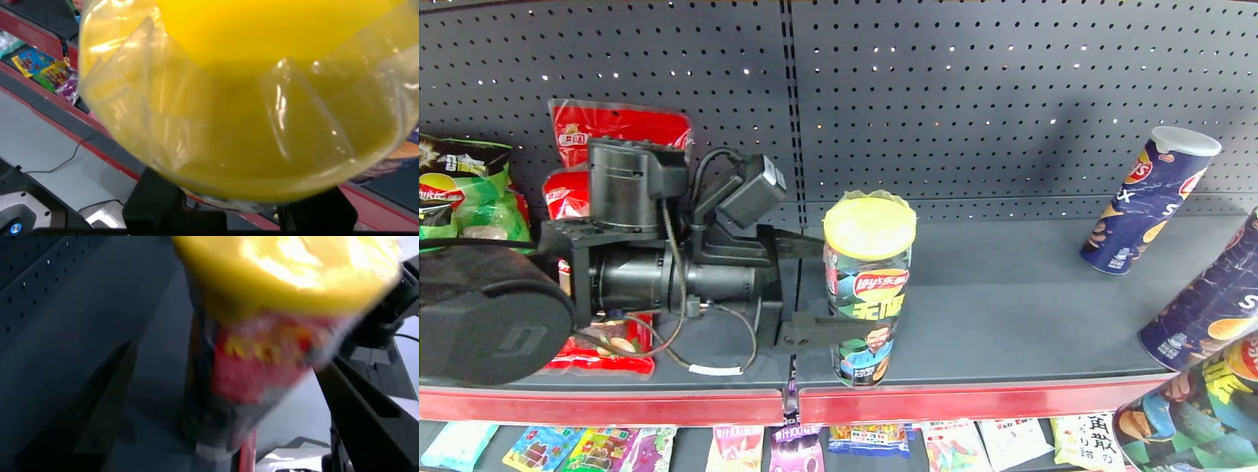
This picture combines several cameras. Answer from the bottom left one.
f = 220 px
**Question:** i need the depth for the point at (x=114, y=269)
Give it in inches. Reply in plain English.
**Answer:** In camera coordinates, the point at (x=114, y=269) has a depth of 15.0 inches.

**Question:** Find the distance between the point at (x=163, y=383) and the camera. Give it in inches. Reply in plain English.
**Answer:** Looking through the camera, the point at (x=163, y=383) is about 10.2 inches away.

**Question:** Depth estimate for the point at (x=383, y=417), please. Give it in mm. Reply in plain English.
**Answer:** Seen from the camera, the point at (x=383, y=417) lies at a depth of 85 millimeters.

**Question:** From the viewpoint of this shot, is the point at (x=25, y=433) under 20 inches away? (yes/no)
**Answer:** yes

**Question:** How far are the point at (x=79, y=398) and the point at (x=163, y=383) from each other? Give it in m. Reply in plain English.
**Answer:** Measured in 3D, the distance from the point at (x=79, y=398) to the point at (x=163, y=383) is 0.177 meters.

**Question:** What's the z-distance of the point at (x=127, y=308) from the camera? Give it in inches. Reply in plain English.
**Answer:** Seen from the camera, the point at (x=127, y=308) lies at a depth of 12.8 inches.

